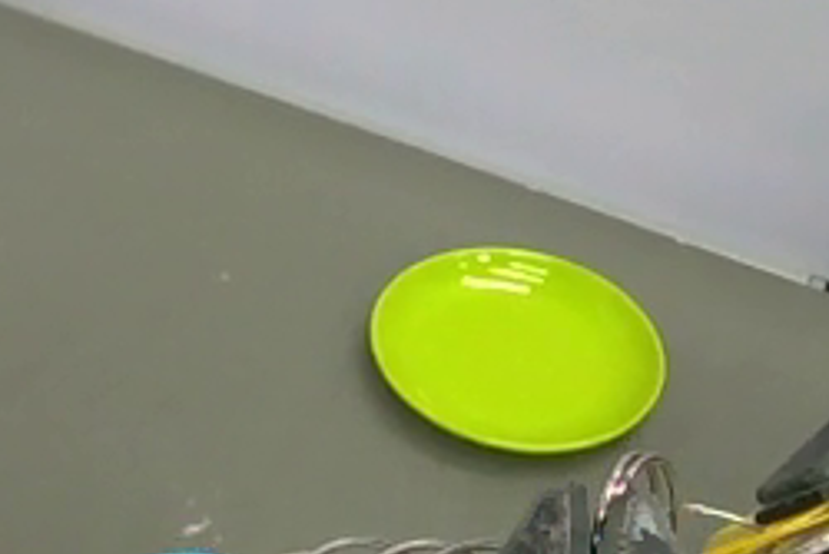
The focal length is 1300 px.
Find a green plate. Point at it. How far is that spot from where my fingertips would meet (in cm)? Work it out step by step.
Where the fingertips would meet: pixel (595, 524), depth ≈ 14.9 cm
Green plate: pixel (522, 353), depth ≈ 67.3 cm
Forward = object depth − fingertip depth = 67.3 − 14.9 = 52.4 cm
Right of the fingertips ≈ -3.5 cm
Down from the fingertips ≈ -2.1 cm
Straight-line distance = √(forward² + right² + down²) = √(52.4² + (-3.5)² + (-2.1)²) = 52.6 cm
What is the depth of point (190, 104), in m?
0.788
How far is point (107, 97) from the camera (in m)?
0.777
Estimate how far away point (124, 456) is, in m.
0.577
